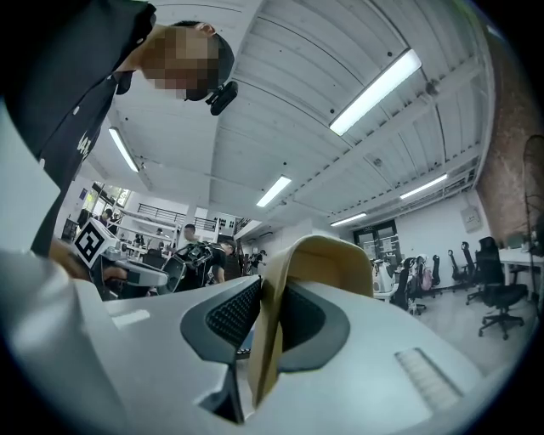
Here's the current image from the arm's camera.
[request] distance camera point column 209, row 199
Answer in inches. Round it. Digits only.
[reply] 148
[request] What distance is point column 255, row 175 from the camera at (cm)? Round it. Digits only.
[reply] 263
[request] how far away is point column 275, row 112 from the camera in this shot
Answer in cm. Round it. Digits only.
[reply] 139
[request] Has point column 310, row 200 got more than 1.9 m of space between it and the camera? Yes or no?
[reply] Yes.
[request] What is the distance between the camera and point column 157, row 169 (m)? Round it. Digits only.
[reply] 2.41
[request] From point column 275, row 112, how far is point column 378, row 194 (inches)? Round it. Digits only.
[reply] 129
